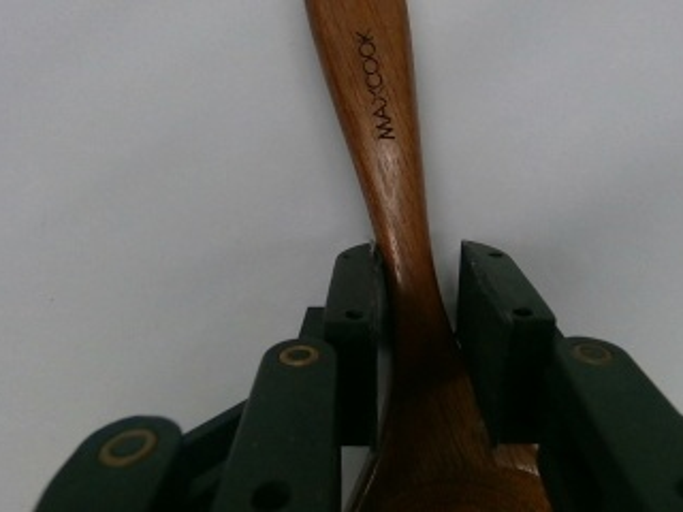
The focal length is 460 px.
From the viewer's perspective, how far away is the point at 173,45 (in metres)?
0.118

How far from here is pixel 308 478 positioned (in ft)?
0.156

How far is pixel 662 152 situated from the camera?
0.109m

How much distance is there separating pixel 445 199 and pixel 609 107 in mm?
47

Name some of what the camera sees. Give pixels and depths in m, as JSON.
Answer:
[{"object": "spoon", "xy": [389, 161], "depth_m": 0.089}]

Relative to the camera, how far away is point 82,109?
118mm

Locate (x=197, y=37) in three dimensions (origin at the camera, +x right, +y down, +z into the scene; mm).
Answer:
(-36, -55, 118)

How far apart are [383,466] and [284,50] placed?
0.320 ft

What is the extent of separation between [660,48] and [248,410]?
127mm

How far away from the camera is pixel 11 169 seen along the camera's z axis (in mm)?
118

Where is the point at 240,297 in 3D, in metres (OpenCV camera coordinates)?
(-0.024, 0.010, 0.112)

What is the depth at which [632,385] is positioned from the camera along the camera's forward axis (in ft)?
0.191

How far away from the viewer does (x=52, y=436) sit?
0.372 feet

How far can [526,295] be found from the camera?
0.073 m

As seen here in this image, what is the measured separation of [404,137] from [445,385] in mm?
48
